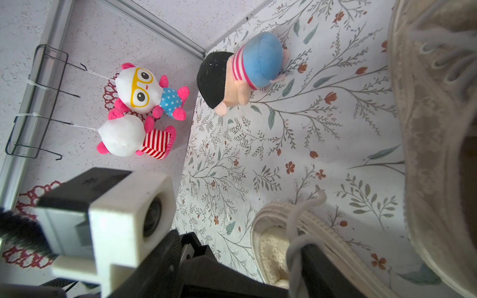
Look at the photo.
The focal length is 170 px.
If you want to line up with the shoelace @ (x=298, y=241), is it a left or a right move? Answer in JSON.
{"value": "right"}

how far is the beige shoe @ (x=433, y=36) in front of gripper along the direction its pointing
[m] Answer in JSON.
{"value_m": 0.085}

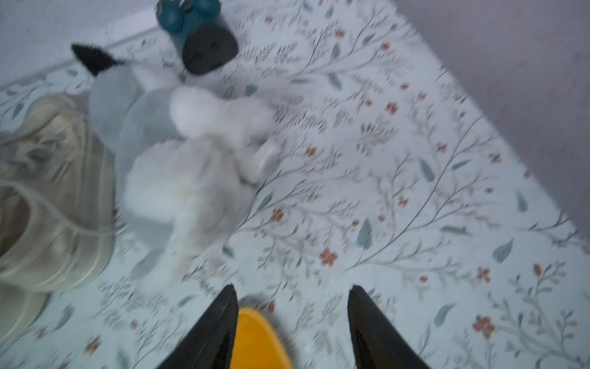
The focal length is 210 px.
If you want to line up with the beige shoe @ (x=56, y=181), is it a left or a right move? Answer in JSON.
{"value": "left"}

how far is the fuzzy orange insole in front of gripper along the direction its pointing
[m] Answer in JSON.
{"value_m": 0.052}

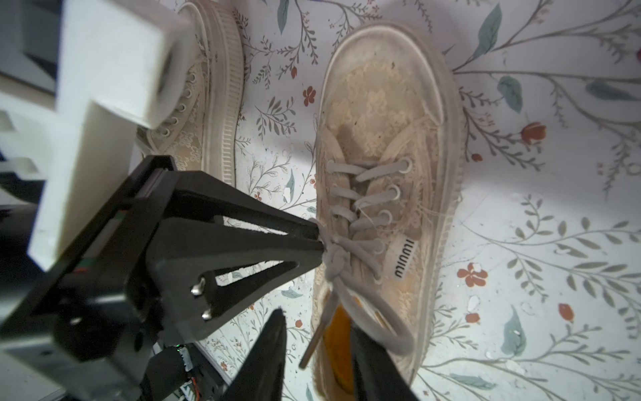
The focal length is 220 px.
If you want to line up with the shoe @ (x=390, y=124), is it a left or a right move? Answer in JSON.
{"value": "right"}

how far is the shoe @ (x=390, y=124) in front of gripper along the direction its pointing
[m] Answer in JSON.
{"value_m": 0.080}

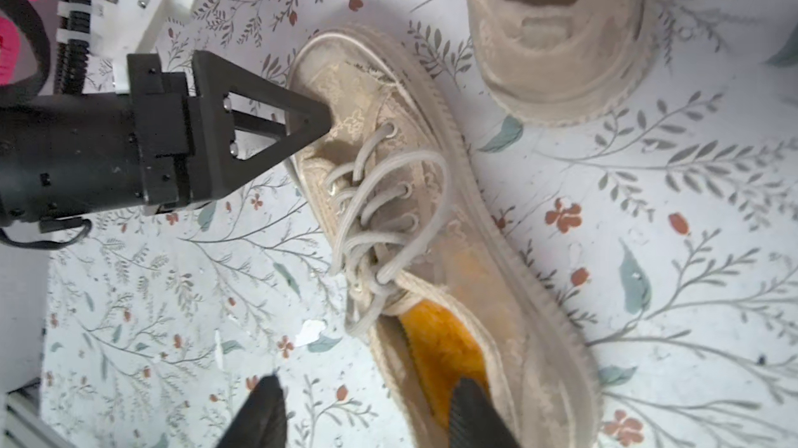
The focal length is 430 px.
If you want to line up with the fuzzy orange insole, is it a left or a right move? Answer in JSON.
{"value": "right"}

how far is the shoe @ (x=450, y=308) in front of gripper along the direction its pointing
[m] Answer in JSON.
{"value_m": 0.083}

